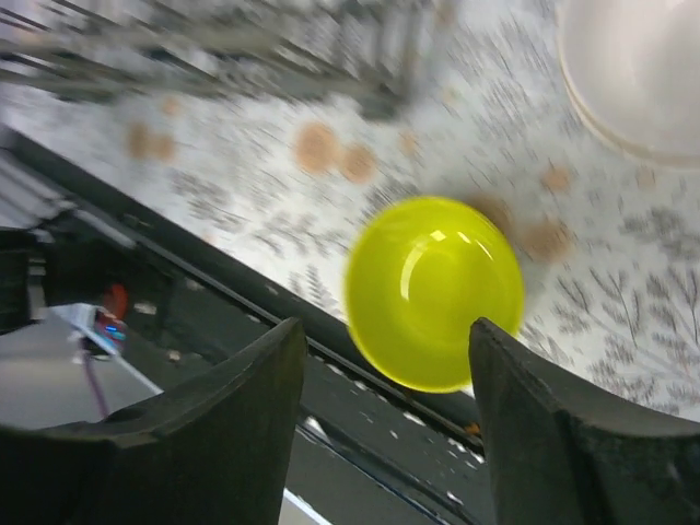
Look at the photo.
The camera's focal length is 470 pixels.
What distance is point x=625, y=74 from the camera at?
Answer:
253 millimetres
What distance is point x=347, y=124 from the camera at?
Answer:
355 millimetres
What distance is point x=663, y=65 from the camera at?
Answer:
243 millimetres
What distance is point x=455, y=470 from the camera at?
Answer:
321 millimetres
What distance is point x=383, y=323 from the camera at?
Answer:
315 millimetres
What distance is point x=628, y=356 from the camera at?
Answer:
261 millimetres
